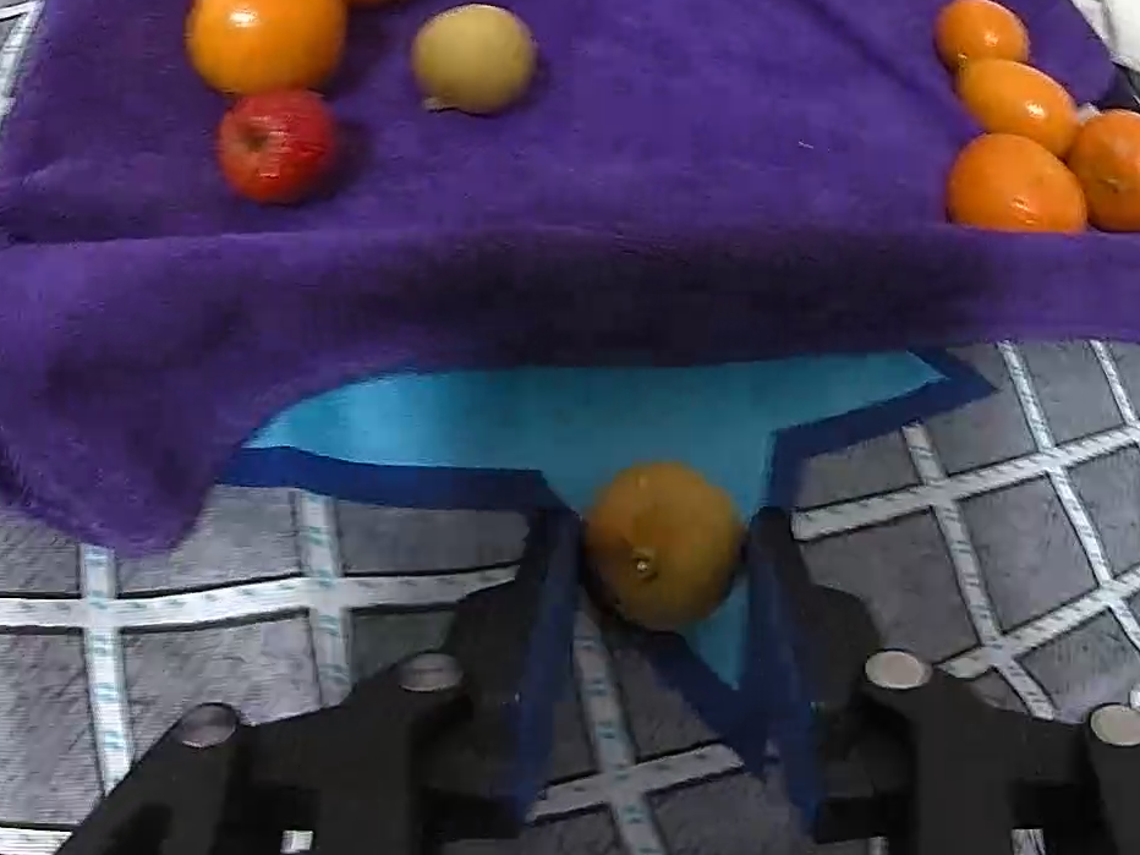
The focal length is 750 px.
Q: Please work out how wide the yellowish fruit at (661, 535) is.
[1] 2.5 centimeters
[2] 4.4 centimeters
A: 1
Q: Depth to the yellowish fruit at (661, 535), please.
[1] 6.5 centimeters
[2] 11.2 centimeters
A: 2
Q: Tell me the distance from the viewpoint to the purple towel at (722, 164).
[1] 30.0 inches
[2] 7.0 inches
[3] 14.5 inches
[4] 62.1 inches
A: 2
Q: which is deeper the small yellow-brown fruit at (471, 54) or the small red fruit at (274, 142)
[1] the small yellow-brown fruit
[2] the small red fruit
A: 1
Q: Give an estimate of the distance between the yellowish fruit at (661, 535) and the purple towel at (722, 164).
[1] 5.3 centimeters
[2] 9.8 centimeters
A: 2
